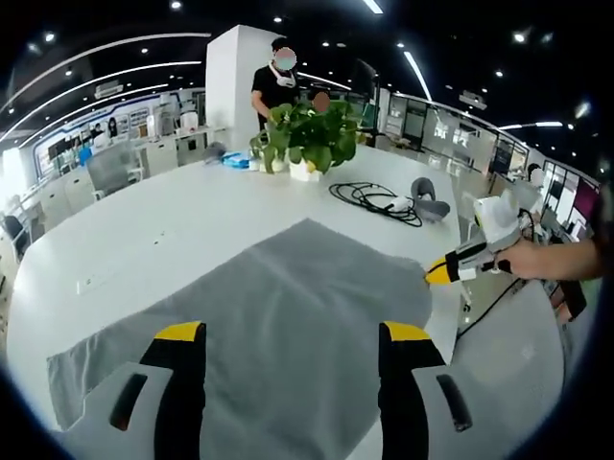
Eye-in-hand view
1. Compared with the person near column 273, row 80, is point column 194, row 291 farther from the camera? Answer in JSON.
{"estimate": false}
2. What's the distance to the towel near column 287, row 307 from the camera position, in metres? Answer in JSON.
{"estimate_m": 0.284}
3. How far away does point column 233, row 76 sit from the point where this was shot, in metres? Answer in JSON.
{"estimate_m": 2.373}
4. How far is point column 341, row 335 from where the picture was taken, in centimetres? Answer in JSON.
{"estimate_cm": 24.6}
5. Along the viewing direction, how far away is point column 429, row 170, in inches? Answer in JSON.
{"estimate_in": 45.5}
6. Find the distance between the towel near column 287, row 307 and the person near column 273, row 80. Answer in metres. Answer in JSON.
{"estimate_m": 1.590}
